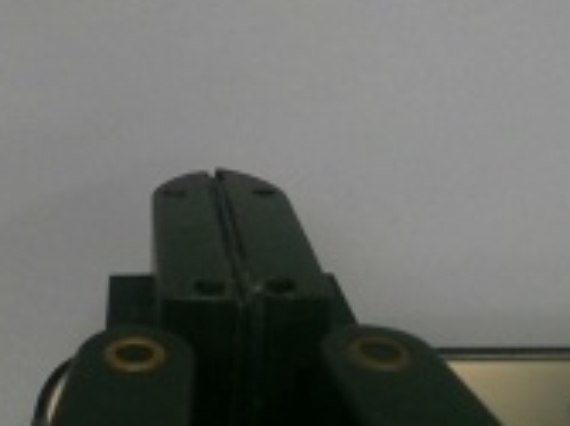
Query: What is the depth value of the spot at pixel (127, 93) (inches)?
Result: The spot at pixel (127, 93) sits about 5.1 inches away.
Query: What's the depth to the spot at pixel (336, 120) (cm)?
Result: 13.2 centimetres from the camera.
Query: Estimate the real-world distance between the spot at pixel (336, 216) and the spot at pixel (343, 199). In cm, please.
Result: It comes to 0.3 centimetres.
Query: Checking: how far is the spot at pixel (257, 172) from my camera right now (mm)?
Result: It's roughly 126 millimetres from the lens.
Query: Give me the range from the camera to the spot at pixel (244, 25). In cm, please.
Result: Somewhere near 13.8 centimetres.
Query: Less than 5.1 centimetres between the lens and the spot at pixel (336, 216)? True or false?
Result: False.
